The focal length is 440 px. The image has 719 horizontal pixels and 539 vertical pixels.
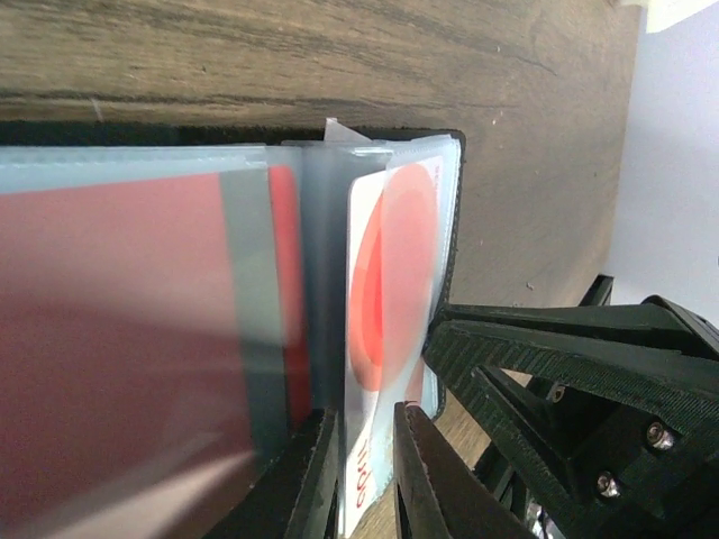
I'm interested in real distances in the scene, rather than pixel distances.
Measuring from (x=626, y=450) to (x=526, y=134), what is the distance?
0.499 feet

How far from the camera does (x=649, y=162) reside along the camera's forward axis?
1.755ft

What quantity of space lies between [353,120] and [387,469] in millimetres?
95

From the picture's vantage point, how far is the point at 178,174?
2.43 inches

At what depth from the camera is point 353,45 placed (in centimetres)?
10.3

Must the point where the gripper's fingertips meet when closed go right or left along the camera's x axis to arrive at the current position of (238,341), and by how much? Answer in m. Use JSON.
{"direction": "left", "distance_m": 0.022}

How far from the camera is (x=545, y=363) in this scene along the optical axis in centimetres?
12.0

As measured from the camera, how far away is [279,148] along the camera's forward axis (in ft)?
0.26

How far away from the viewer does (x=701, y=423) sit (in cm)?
10.6

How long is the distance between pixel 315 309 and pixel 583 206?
0.34 meters

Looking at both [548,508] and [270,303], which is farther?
[548,508]

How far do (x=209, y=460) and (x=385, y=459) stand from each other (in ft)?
0.20

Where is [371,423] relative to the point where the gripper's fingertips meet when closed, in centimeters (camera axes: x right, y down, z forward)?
(0.1, 0.2, 1.4)

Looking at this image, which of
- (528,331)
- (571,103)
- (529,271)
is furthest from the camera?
(571,103)

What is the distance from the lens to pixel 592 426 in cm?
14.1

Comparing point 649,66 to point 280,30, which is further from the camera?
point 649,66

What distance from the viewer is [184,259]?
6.5cm

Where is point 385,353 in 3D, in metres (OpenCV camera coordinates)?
(0.005, 0.020, 0.108)

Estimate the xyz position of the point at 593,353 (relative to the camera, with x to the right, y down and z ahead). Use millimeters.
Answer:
(61, 21, 117)

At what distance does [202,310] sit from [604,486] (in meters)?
0.12

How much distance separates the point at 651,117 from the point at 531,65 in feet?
1.38

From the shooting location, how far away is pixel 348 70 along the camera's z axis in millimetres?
103

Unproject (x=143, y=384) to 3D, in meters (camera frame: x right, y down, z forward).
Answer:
(-0.031, 0.016, 0.062)

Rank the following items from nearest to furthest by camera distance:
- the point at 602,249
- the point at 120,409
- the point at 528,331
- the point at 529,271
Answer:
the point at 120,409
the point at 528,331
the point at 529,271
the point at 602,249

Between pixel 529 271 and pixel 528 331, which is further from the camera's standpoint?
pixel 529 271

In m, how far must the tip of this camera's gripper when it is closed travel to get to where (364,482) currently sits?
0.02

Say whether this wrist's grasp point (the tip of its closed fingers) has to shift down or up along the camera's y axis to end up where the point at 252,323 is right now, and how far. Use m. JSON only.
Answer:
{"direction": "up", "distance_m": 0.026}
